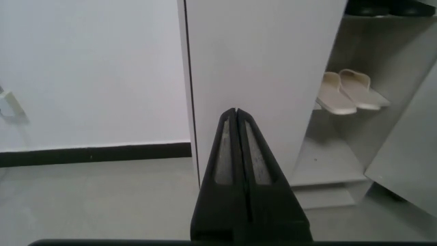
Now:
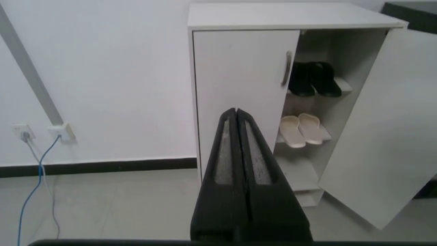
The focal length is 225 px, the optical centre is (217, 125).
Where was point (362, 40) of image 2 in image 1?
out of view
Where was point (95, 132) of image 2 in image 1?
[51, 105]
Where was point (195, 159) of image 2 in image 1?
[189, 145]
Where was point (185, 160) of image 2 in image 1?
[176, 145]
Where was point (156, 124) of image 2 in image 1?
[134, 92]
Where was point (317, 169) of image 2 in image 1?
[360, 152]
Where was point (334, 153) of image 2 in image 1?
[399, 123]
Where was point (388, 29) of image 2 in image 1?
out of view
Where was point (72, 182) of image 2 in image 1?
[26, 176]
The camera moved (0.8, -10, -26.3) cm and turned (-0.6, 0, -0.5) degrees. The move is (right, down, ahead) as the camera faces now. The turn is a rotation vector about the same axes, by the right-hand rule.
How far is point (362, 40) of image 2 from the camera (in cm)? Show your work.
In image 1: out of view, so can't triangulate
Depth by eye ≈ 61.6 cm
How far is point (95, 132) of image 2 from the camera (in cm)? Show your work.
In image 1: (51, 105)
Lens distortion: small
Without the rotation = (51, 105) rotated by (0.6, 0, 0.5) degrees = (51, 101)
Disparity in x = 51 − 95 = -44 px
Pixels from centre = 51 − 217 = -166 px
Depth = (focal length × move right − pixels from centre × move ahead) ÷ disparity = (225 × 0.8 − (-166) × (-26.3)) ÷ (-44) = (180 − 4365.8) ÷ (-44) = -4185.8 ÷ (-44) = 95.1 cm
